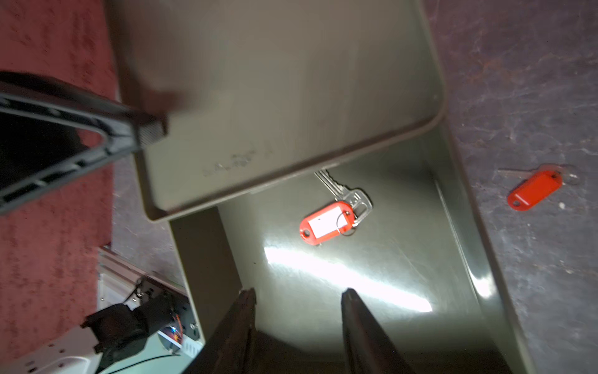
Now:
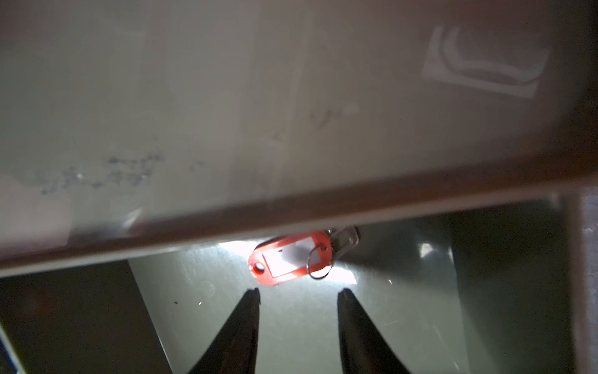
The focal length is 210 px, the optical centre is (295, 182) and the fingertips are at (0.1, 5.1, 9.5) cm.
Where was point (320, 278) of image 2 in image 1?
[349, 235]
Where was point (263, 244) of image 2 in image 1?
[308, 215]
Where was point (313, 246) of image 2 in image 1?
[340, 212]
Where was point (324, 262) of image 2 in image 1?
[349, 224]
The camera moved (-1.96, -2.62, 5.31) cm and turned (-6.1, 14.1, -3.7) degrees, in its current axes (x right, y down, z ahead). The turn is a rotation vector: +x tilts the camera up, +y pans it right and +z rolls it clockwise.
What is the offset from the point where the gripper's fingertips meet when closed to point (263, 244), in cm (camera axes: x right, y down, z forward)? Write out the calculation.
In image 1: (308, 215)
Lens distortion: small
Corrected for the turn = (308, 215) rotated by (6.1, -14.1, 3.7) degrees = (255, 192)
Shift in y = 192 − 244 = -52 px
Pixels from centre = 192 − 182 = 10 px
Depth = (focal length × move down − pixels from centre × move ahead) / shift = (210 × (-2.62) − 10 × 5.31) / (-52) = (-550.2 − 53.1) / (-52) = -603.3 / (-52) = 11.6 cm
Right of the camera ≈ -1.8 cm
Down from the camera ≈ 3.2 cm
From the fingertips = (right, down, depth) − fingertips = (-1.8, 3.2, 11.6) − (0.1, 5.1, 9.5) = (-1.9, -1.9, 2.1) cm
Is that point where the fingertips would close? no
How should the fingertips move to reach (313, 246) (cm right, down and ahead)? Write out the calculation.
In image 1: (340, 212)
Lens distortion: small
Corrected for the turn = (340, 212) rotated by (6.1, -14.1, 3.7) degrees = (286, 190)
Shift in y = 190 − 246 = -56 px
Pixels from centre = 190 − 182 = 8 px
Depth = (focal length × move down − pixels from centre × move ahead) / shift = (210 × (-2.62) − 8 × 5.31) / (-56) = (-550.2 − 42.48) / (-56) = -592.68 / (-56) = 10.6 cm
Right of the camera ≈ 0.9 cm
Down from the camera ≈ 3.0 cm
From the fingertips = (right, down, depth) − fingertips = (0.9, 3.0, 10.6) − (0.1, 5.1, 9.5) = (0.8, -2.1, 1.1) cm
Is that point where the fingertips would close? no
